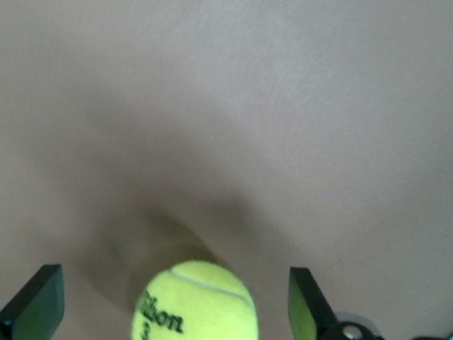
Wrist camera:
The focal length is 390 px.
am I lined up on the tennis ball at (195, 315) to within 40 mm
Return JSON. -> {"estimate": true}
